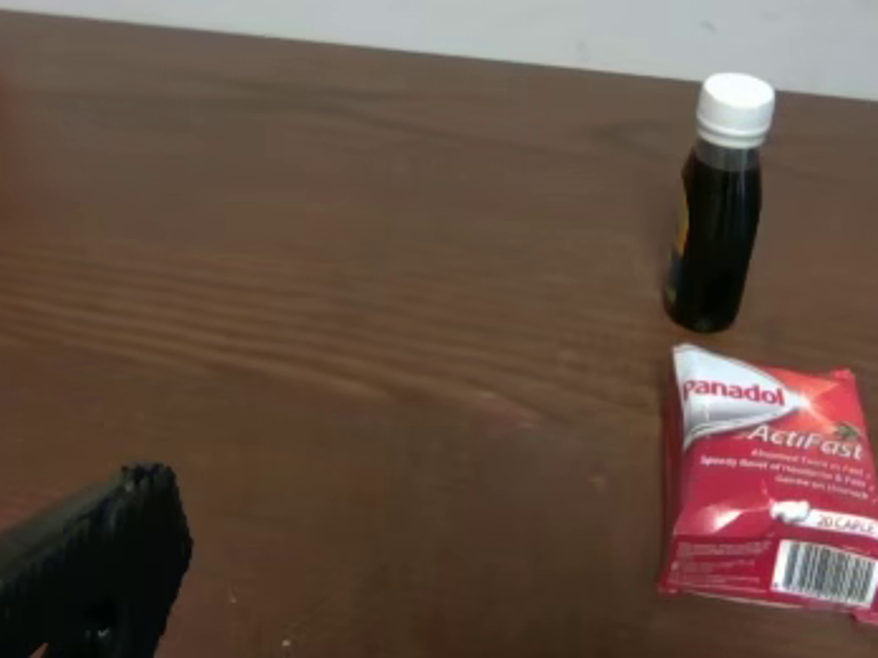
Viewed upside down, would the bottle at (712, 248) look higher in the photo than the packet at (780, 540)? Answer in JSON.
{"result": "no"}

Reading the photo row by row from the top, which of the packet at (780, 540) or the bottle at (712, 248) would you reach first? Answer in JSON.
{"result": "the bottle"}

If the bottle at (712, 248) were slid sideways to the farther side edge of the photo, which edge would it reach, right or left? Answer in JSON.
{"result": "left"}

